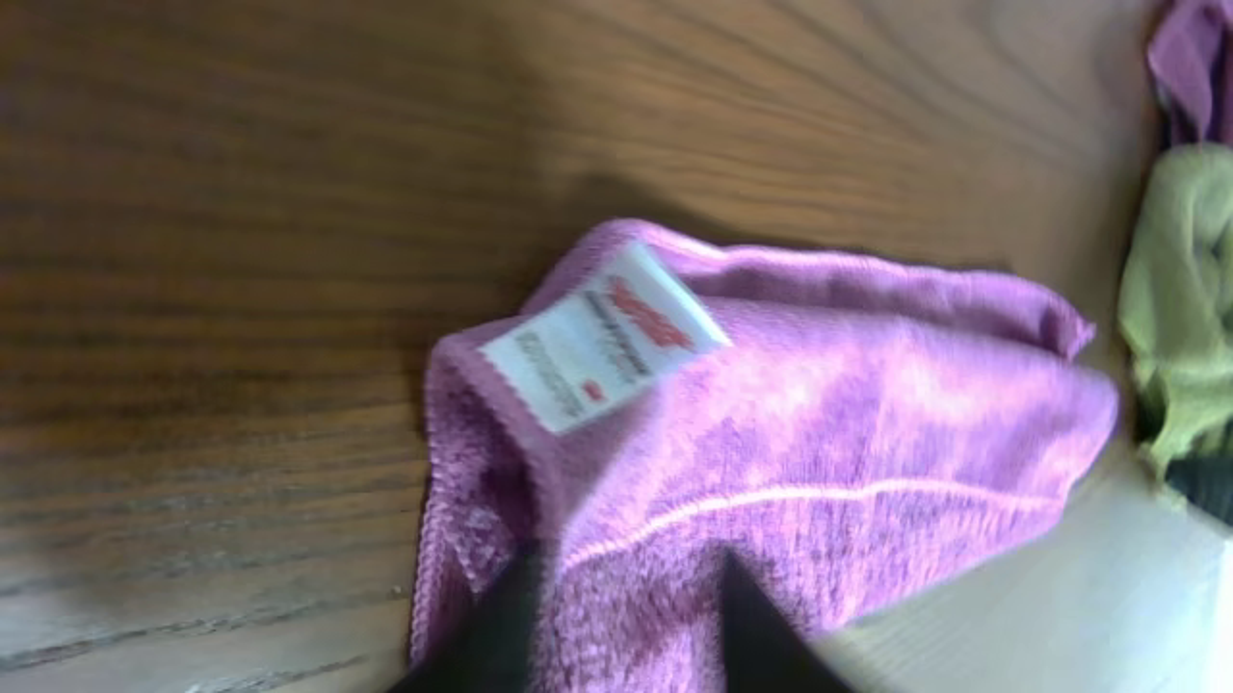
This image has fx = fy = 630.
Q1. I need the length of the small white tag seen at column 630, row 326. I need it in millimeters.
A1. 33 millimeters.

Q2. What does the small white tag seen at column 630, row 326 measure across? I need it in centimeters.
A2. 2.0 centimeters.

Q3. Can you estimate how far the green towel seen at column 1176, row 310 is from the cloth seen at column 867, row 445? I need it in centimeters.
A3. 30.3 centimeters.

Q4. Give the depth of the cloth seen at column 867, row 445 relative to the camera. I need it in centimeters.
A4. 20.5 centimeters.

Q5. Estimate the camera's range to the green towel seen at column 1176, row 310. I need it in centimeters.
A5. 36.8 centimeters.

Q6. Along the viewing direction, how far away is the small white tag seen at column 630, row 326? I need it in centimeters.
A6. 10.4 centimeters.

